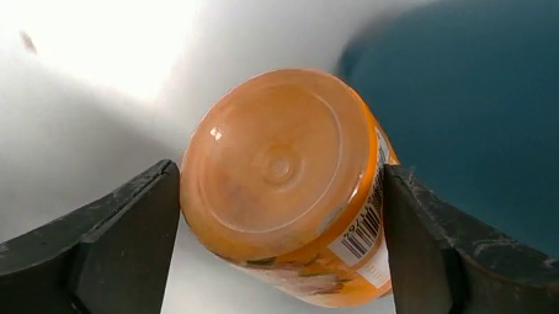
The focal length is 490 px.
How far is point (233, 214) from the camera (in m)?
0.136
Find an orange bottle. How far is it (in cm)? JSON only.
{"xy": [285, 161], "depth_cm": 14.0}
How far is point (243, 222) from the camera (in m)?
0.134
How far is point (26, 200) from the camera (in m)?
0.251
